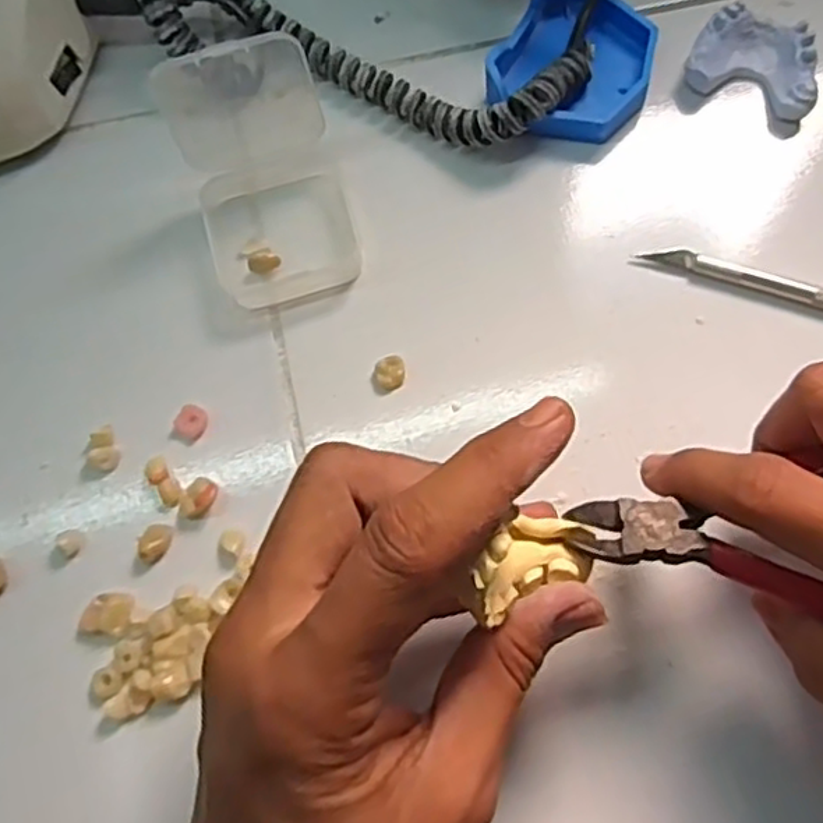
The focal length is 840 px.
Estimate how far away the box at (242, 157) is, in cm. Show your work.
Edge pixels: (219, 44), (300, 304)
Real size ≈ 11.4 cm
Size in pixels = sqrt((300 - 219)^2 + (304 - 44)^2) = 272 px
Depth = focal length * real size / size in pixels = 840 * 11.4 / 272 = 35.2 cm
